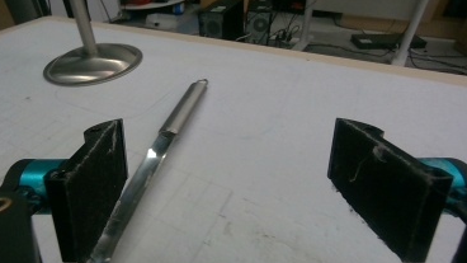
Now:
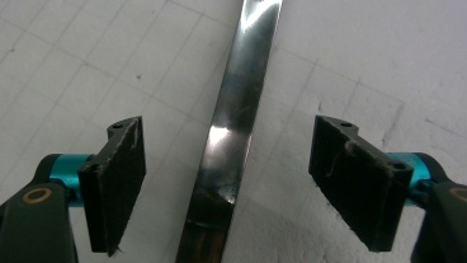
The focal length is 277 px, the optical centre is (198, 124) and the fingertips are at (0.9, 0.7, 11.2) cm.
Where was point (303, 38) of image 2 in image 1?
[185, 163]
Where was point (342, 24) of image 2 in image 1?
[206, 157]
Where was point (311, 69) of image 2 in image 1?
[187, 176]
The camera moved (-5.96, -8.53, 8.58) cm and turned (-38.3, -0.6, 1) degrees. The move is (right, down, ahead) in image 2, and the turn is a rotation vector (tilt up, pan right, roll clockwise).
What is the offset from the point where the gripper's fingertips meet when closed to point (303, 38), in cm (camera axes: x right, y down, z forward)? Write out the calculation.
Match in image 1: (185, 163)
Lens distortion: small
Corrected for the turn = (185, 163) rotated by (38.3, 0.6, -1) degrees = (185, -37)
Disparity in x = 185 - 303 = -118 px
Pixels from centre = 185 - 198 = -13 px
Depth = (focal length * move right - pixels from centre * move ahead) / disparity = (277 * (-5.96) - (-13) * 8.58) / (-118) = (-1650.92 - (-111.54)) / (-118) = -1539.38 / (-118) = 13.0 cm
Right of the camera = (x - centre x) * depth / focal length = (303 - 198) * 13.0 / 277 = 4.9 cm
Down from the camera = (y - centre y) * depth / focal length = (38 - 124) * 13.0 / 277 = -4.0 cm
Offset = (right, down, depth) - fingertips = (4.9, -4.0, 13.0) - (0.9, 0.7, 11.2) = (4.0, -4.7, 1.8) cm
If I closed now, would that point be between the fingertips? no
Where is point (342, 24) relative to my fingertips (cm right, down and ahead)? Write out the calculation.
Match in image 1: (206, 157)
Lens distortion: small
Corrected for the turn = (206, 157) rotated by (38.3, 0.6, -1) degrees = (209, -46)
Disparity in x = 209 - 342 = -133 px
Pixels from centre = 209 - 198 = 11 px
Depth = (focal length * move right - pixels from centre * move ahead) / disparity = (277 * (-5.96) - 11 * 8.58) / (-133) = (-1650.92 - 94.38) / (-133) = -1745.3 / (-133) = 13.1 cm
Right of the camera = (x - centre x) * depth / focal length = (342 - 198) * 13.1 / 277 = 6.8 cm
Down from the camera = (y - centre y) * depth / focal length = (24 - 124) * 13.1 / 277 = -4.7 cm
Offset = (right, down, depth) - fingertips = (6.8, -4.7, 13.1) - (0.9, 0.7, 11.2) = (5.9, -5.4, 1.9) cm
If I closed now, would that point be between the fingertips? no
